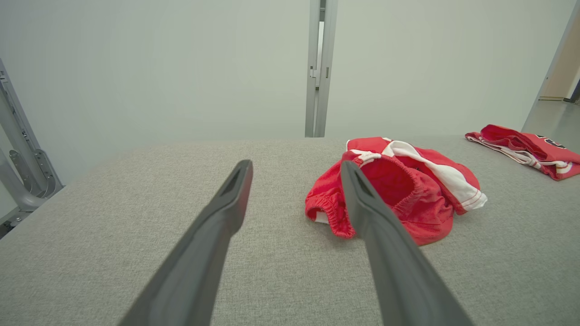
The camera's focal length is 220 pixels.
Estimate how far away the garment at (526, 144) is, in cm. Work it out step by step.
Real span ≈ 6.4 cm
Edge pixels: (518, 162), (531, 134)
Apparent span = √((531 − 518)² + (162 − 134)²) = 31 px
Depth = focal length × real span / apparent span = 220 × 6.4 / 31 = 45.4 cm
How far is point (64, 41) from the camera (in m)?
0.643
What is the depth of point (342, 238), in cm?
25.9
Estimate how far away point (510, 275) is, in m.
0.224
